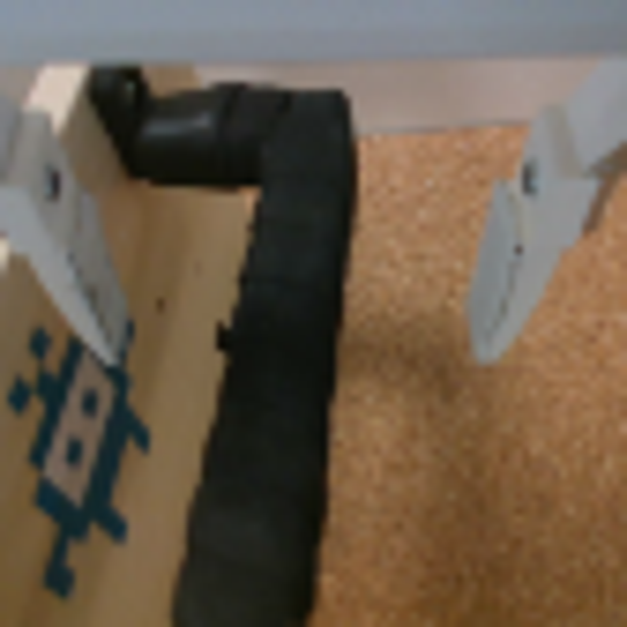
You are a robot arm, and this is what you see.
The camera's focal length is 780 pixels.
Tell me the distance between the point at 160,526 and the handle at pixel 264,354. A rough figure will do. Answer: approx. 13cm
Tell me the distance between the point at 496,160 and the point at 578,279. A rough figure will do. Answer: approx. 9cm
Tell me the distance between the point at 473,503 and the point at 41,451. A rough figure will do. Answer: approx. 19cm
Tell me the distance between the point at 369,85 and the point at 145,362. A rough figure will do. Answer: approx. 24cm
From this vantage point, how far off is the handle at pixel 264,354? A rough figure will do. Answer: approx. 19cm
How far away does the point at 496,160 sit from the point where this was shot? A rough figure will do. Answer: approx. 43cm
